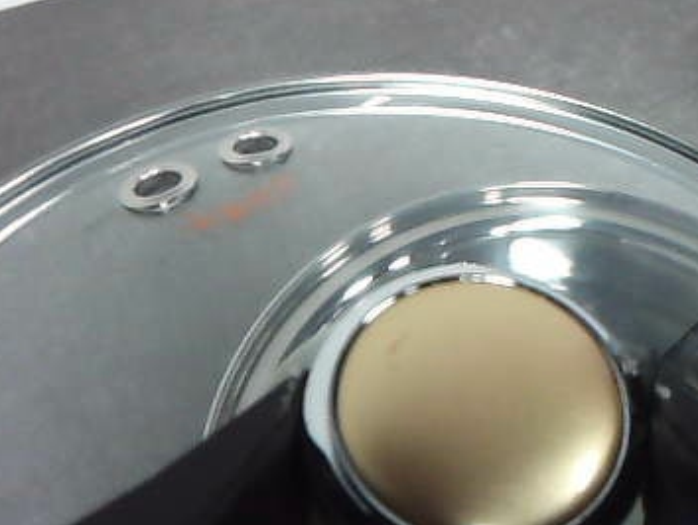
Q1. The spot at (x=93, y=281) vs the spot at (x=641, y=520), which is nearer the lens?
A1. The spot at (x=641, y=520)

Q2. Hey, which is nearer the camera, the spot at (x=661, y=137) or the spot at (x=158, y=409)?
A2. The spot at (x=158, y=409)

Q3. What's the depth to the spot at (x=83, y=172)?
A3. 19.1 centimetres

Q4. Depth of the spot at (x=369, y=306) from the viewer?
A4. 11.9 centimetres

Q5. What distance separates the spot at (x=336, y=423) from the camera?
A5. 10.8 centimetres

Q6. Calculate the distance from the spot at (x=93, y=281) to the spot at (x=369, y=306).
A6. 7.9 centimetres

